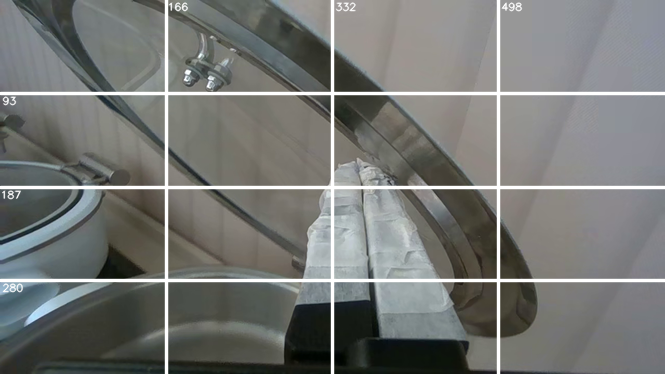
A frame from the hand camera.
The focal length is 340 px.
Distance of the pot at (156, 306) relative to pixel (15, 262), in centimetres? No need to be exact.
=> 16 cm
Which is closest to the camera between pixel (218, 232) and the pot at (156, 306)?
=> the pot at (156, 306)
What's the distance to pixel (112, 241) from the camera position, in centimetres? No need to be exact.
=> 58 cm
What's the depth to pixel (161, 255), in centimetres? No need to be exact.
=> 55 cm
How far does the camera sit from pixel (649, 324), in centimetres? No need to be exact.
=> 25 cm
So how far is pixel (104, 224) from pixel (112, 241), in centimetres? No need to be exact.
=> 8 cm
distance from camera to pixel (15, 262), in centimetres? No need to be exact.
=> 36 cm
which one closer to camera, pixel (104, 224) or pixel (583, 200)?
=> pixel (583, 200)
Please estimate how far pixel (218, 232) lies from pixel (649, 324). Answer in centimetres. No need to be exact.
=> 51 cm
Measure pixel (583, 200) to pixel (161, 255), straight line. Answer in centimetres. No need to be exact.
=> 58 cm
